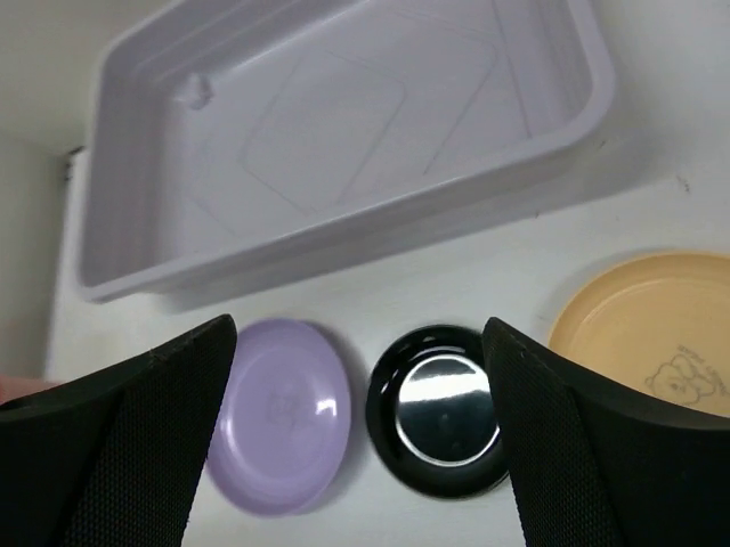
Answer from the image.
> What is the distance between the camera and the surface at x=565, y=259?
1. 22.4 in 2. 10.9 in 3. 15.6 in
3. 15.6 in
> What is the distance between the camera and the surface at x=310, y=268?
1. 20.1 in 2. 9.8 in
1. 20.1 in
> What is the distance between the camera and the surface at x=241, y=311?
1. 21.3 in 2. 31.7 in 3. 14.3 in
1. 21.3 in
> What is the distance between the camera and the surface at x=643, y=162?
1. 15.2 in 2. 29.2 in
1. 15.2 in
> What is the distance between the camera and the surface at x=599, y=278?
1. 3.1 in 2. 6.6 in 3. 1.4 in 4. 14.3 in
4. 14.3 in
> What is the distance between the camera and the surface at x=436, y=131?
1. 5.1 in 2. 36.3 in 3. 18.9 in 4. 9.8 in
3. 18.9 in
